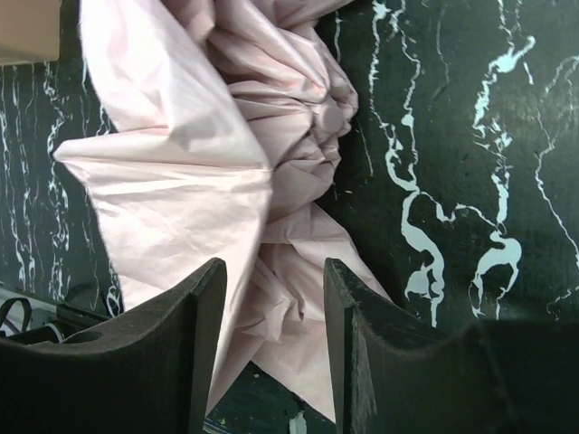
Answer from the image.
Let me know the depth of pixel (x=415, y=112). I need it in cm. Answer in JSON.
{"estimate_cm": 22.8}
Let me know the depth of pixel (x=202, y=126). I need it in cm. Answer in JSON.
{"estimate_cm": 16.9}
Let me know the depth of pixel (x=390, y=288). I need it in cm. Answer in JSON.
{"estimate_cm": 24.5}
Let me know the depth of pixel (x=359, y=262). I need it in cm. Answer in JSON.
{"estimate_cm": 23.3}
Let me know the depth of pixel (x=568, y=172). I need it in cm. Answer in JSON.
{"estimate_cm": 18.7}
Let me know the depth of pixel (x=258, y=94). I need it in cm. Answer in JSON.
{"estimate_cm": 20.8}
